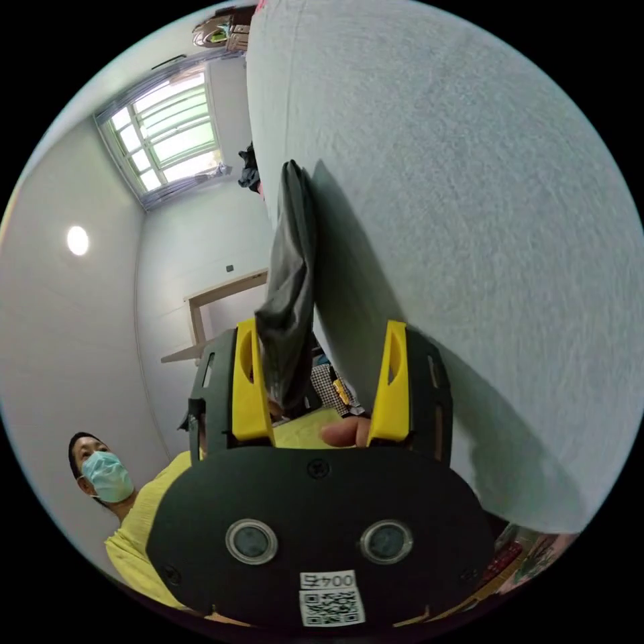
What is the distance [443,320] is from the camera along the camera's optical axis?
101 millimetres

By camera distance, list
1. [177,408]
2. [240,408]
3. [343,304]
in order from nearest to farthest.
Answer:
[240,408] → [343,304] → [177,408]

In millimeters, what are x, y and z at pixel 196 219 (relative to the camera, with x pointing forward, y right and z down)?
(2256, -1988, -1709)

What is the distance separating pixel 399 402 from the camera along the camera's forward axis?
0.233 ft

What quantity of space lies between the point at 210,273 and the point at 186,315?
0.654 meters

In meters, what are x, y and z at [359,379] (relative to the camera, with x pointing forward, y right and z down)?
(0.294, 0.060, 0.083)

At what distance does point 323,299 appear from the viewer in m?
0.337

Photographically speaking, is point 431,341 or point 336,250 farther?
point 336,250

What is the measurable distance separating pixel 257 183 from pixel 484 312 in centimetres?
226.2

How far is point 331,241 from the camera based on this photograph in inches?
8.67

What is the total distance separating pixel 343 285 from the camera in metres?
0.235

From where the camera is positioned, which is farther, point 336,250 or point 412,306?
point 336,250

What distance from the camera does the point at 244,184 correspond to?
64.77 inches

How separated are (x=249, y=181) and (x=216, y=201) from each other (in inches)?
50.07

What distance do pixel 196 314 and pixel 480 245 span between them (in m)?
2.641

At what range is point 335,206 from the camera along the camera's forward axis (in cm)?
17.7

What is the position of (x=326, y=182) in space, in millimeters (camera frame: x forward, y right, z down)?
(172, 4, -161)

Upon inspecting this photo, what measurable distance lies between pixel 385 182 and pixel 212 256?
2802 millimetres

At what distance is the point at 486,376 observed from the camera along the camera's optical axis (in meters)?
0.077

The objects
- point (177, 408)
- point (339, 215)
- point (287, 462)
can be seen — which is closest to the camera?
point (287, 462)

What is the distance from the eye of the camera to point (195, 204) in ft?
7.469

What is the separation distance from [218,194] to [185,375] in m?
2.828

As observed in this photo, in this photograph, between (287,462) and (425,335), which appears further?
(425,335)
